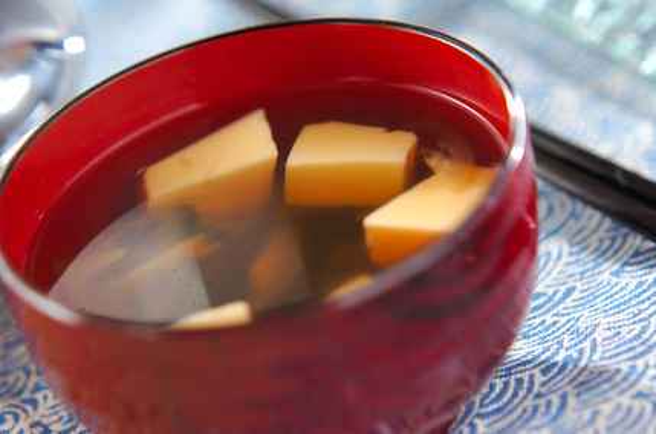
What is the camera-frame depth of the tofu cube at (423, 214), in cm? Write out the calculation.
Edge pixels: (368, 249), (497, 168)
Physical span across the view ~ 3.2 cm
Apparent span = sqrt((497 - 368)**2 + (249 - 168)**2) = 152 px
Focal length ~ 2660 px
Depth = focal length * physical span / apparent span = 2660 * 3.2 / 152 = 56.0 cm
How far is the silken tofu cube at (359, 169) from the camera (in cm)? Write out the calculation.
Edge pixels: (285, 162), (413, 170)
Physical span across the view ~ 2.8 cm
Apparent span = sqrt((413 - 285)**2 + (170 - 162)**2) = 128 px
Depth = focal length * physical span / apparent span = 2660 * 2.8 / 128 = 58.2 cm
